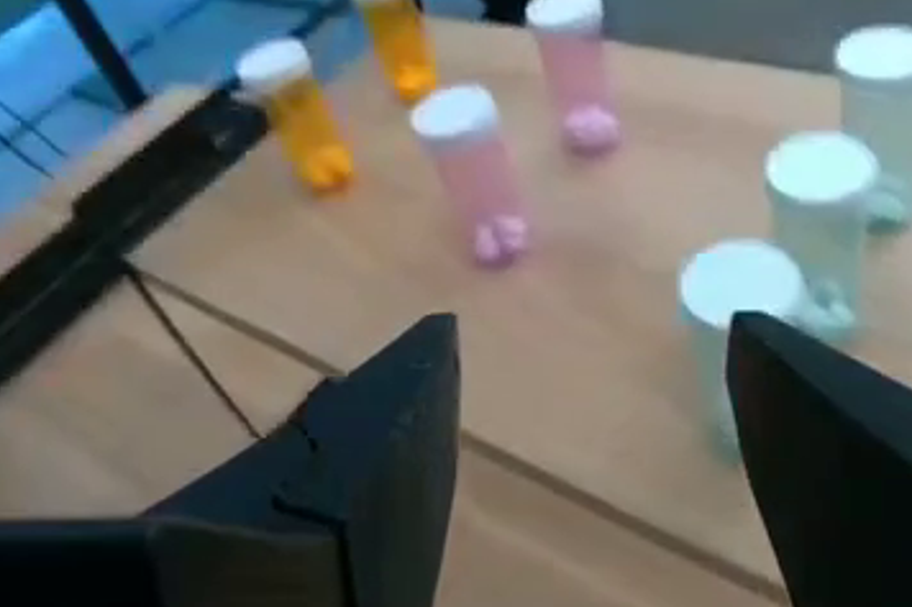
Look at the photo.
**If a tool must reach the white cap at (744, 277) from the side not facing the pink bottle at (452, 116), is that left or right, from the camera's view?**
right

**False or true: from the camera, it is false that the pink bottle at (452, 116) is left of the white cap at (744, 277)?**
false

